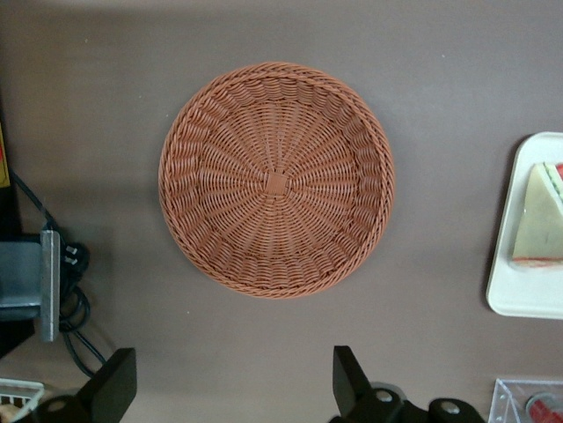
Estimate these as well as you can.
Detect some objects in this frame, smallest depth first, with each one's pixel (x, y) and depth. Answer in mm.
cake slice: [538, 242]; 448 mm
brown wicker basket: [276, 180]; 463 mm
white rectangular plate: [512, 290]; 506 mm
white plastic basket: [25, 395]; 528 mm
clear plastic container: [510, 397]; 541 mm

